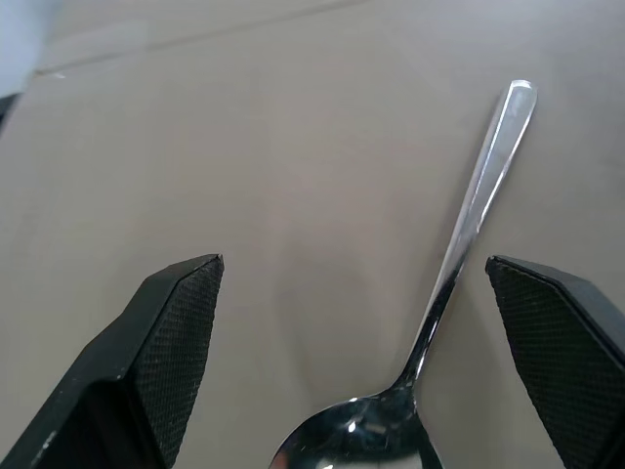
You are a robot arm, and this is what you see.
Q: How much distance separates the camera from the slim shiny silver metal spoon seen at [444, 294], in mm? Roughly is fine.
A: Around 113 millimeters.
Q: Of the point at [575, 354] and the point at [381, 364], which sits deeper in the scene?
A: The point at [381, 364] is the farther one.
Q: Depth estimate for the point at [268, 228], please. (in mm) Roughly is fine.
A: Maybe 140 millimeters.
Q: How much distance separates the camera from the point at [568, 386], in mm? Roughly is fine.
A: It's roughly 69 millimeters from the lens.
Q: Need to know how much deeper the point at [266, 201] is than the point at [404, 405]. (in mm) Roughly is fine.
A: The point at [266, 201] is 48 millimeters farther back.
Q: For this image, determine the depth of the point at [329, 251]. (in mm) Roughly is fine.
A: I'd say 131 millimeters.
